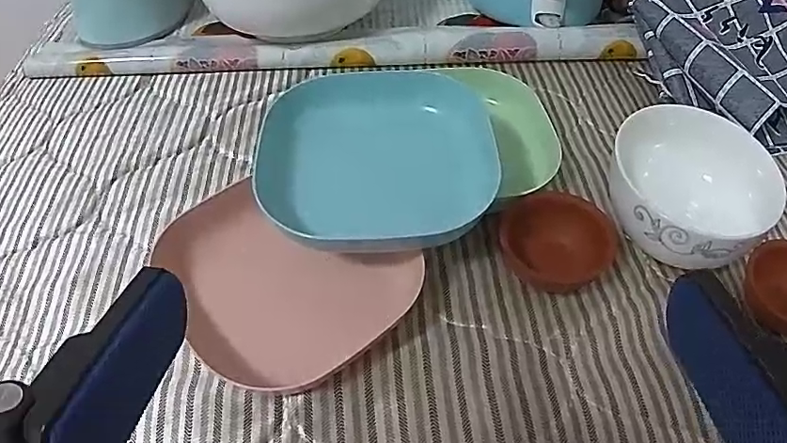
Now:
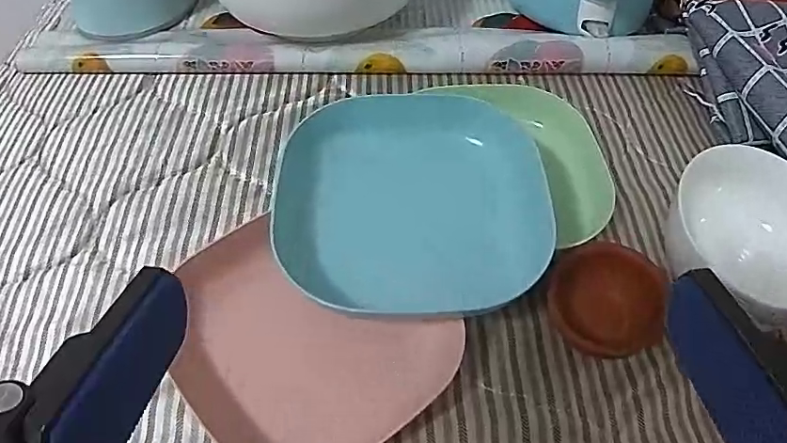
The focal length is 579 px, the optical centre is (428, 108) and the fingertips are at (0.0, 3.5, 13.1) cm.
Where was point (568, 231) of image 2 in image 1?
[517, 181]
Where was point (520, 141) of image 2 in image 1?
[470, 102]
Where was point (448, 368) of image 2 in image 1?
[411, 296]
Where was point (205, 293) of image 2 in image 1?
[196, 247]
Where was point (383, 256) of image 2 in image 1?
[352, 204]
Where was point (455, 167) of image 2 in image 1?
[414, 130]
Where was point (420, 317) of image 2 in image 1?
[386, 250]
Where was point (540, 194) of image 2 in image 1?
[487, 143]
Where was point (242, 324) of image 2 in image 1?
[229, 270]
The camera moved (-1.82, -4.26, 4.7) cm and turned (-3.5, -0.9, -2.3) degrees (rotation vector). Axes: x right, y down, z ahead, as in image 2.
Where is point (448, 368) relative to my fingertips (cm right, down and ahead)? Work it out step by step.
Same point in image 1: (411, 296)
Lens distortion: too large to triangulate
Estimated depth ≈ 25.7 cm
Right of the camera ≈ 0.9 cm
Down from the camera ≈ 12.4 cm
From the fingertips = (right, down, depth) - fingertips = (0.9, 12.4, 25.7) - (0.0, 3.5, 13.1) = (0.9, 8.9, 12.6) cm
Between the fingers? no
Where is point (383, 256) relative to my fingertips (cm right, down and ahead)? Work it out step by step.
Same point in image 1: (352, 204)
Lens distortion: small
Without the rotation = (352, 204) rotated by (3.5, 0.9, 2.3) degrees = (359, 165)
Disparity in y = 165 - 256 = -91 px
Pixels from centre = 165 - 108 = 57 px
Depth = (focal length · move down - pixels from centre · move ahead) / disparity = (579 · (-4.26) - 57 · 4.7) / (-91) = (-2466.54 - 267.9) / (-91) = -2734.44 / (-91) = 30.0 cm
Right of the camera ≈ -2.4 cm
Down from the camera ≈ 7.9 cm
From the fingertips = (right, down, depth) - fingertips = (-2.4, 7.9, 30.0) - (0.0, 3.5, 13.1) = (-2.4, 4.4, 16.9) cm
Between the fingers? no
